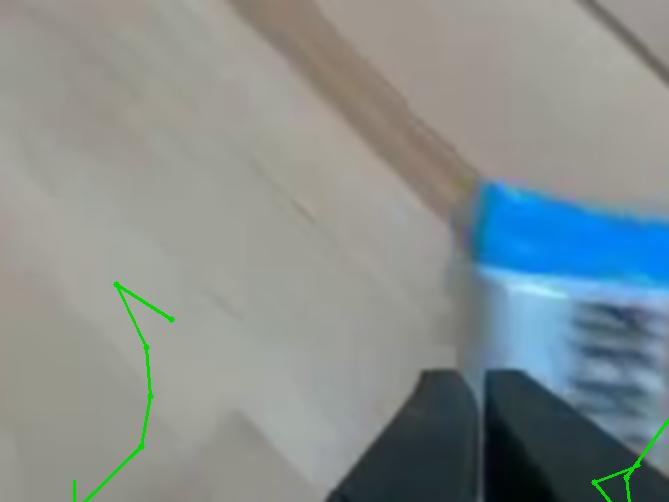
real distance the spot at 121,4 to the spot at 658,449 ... 0.12 m.
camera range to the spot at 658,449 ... 0.15 m.
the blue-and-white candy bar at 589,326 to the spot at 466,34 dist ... 0.05 m.
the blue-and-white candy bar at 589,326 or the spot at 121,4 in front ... The blue-and-white candy bar at 589,326.
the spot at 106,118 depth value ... 0.17 m.
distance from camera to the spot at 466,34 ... 0.17 m.
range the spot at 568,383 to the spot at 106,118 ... 0.09 m.
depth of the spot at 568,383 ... 0.15 m.
